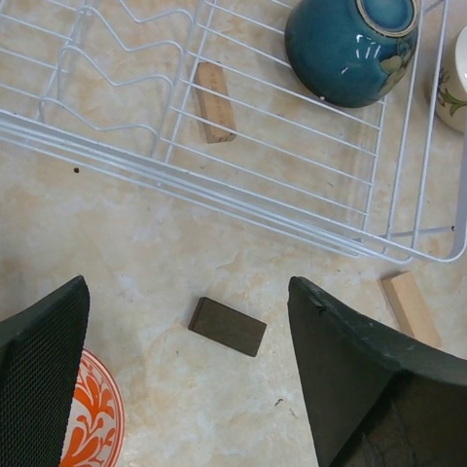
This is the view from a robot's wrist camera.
gripper approach distance the dish rack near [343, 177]: 23.0 centimeters
the dark blue bowl near [349, 36] lateral position vs fingertips: 13.2 centimeters to the right
the dish rack L-R distance from jaws: 15.3 centimeters to the right
sideways alignment to the orange-patterned bowl near [94, 437]: 6.5 centimeters to the left
